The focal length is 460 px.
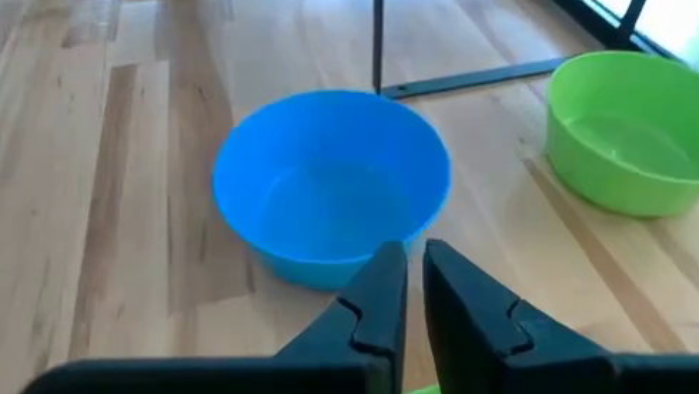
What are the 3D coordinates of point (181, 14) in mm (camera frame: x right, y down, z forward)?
(-156, -170, 432)

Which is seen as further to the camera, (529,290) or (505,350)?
(529,290)

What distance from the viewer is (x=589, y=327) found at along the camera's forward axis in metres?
0.226

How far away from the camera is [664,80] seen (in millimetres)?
296

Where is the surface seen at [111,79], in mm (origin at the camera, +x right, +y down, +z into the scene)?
(-186, -93, 368)

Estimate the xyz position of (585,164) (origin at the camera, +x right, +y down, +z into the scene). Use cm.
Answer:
(13.5, -1.8, 25.6)

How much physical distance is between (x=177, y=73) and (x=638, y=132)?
34.8 cm

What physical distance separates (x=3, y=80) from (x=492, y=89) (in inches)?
15.01

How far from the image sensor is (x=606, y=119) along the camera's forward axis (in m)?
0.320

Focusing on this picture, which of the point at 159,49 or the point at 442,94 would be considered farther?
the point at 159,49

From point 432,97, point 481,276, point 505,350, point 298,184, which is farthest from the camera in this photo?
point 432,97

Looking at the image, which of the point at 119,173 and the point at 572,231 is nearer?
the point at 572,231

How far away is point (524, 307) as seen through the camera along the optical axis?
70 millimetres

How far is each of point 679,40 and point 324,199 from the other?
244.5 centimetres

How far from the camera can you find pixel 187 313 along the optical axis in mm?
238

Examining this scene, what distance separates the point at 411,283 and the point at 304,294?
5.6 cm

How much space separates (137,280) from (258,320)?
7.1 cm

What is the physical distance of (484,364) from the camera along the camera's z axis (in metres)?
0.063

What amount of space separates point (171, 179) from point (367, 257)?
159mm

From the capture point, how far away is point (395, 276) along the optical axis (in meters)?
0.083

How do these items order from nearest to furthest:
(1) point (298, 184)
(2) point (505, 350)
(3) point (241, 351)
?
(2) point (505, 350) < (3) point (241, 351) < (1) point (298, 184)

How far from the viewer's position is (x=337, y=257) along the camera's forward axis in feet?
0.830

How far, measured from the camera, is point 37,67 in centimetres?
37.9
